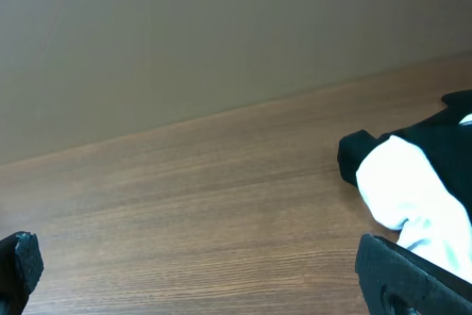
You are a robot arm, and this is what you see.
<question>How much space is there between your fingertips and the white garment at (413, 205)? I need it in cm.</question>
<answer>Approximately 26.1 centimetres</answer>
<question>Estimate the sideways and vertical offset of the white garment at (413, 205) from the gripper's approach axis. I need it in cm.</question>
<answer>17.6 centimetres to the right, 10.9 centimetres down</answer>
